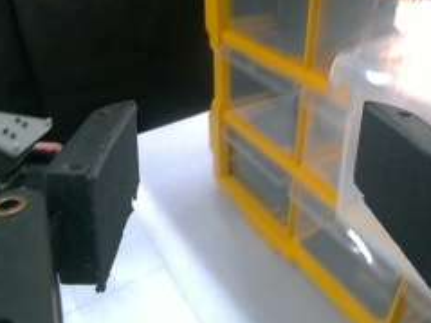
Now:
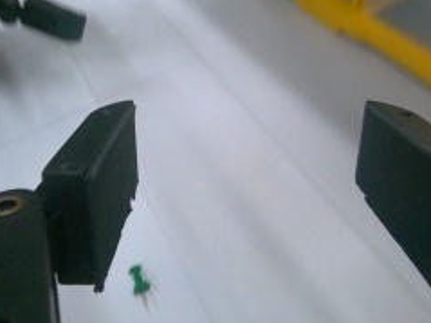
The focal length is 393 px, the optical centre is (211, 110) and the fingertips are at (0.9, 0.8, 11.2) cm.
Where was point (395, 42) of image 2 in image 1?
[316, 270]
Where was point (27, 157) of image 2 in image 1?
out of view
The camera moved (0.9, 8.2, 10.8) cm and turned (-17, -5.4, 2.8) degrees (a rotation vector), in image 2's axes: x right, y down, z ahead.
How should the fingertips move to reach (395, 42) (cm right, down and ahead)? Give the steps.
In image 1: (316, 270)
Lens distortion: small
Without the rotation = (316, 270) rotated by (17, 5.4, -2.8) degrees = (353, 142)
Parallax in y = 142 - 42 = 100 px
Pixels from centre = 142 - 110 = 32 px
Depth = (focal length * move down - pixels from centre * move ahead) / parallax = (393 * 8.2 - 32 * 10.8) / 100 = (3222.6 - 345.6) / 100 = 2877 / 100 = 28.8 cm
Right of the camera: about 13.6 cm
Down from the camera: about -5.0 cm
Offset = (right, down, depth) - fingertips = (13.6, -5.0, 28.8) - (0.9, 0.8, 11.2) = (12.7, -5.8, 17.6) cm
Would closing now pinch that exact spot? no
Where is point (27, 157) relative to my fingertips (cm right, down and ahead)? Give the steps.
In image 1: out of view, so can't triangulate
Depth by eye: about 28.1 cm
Right of the camera = (x - centre x) * depth / focal length = (27 - 211) * 28.1 / 393 = -13.2 cm
Down from the camera = (y - centre y) * depth / focal length = (157 - 110) * 28.1 / 393 = 3.4 cm
Offset = (right, down, depth) - fingertips = (-13.2, 3.4, 28.1) - (0.9, 0.8, 11.2) = (-14.1, 2.6, 16.9) cm
Would closing now pinch that exact spot? no
